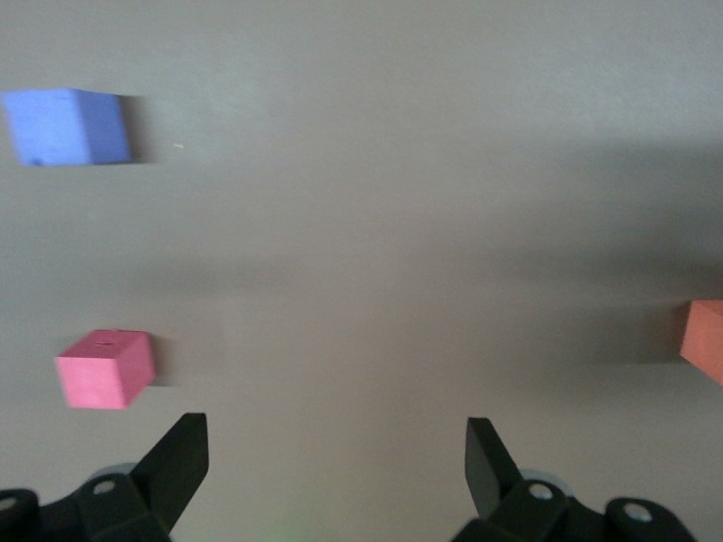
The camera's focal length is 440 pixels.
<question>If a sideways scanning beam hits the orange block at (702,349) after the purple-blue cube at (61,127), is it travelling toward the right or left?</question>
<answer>right</answer>
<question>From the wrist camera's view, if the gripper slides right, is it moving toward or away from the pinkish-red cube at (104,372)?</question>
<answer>away from</answer>
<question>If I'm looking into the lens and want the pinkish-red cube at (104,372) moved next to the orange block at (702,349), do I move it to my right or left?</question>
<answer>left</answer>
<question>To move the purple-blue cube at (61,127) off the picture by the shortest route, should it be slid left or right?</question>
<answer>left</answer>
